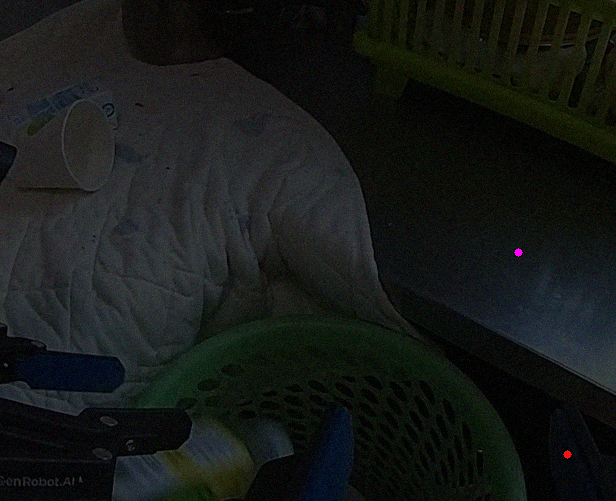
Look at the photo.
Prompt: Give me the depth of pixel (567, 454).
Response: 3.5 in

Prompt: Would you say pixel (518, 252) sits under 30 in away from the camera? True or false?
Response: true

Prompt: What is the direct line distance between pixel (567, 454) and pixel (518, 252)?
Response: 11.8 in

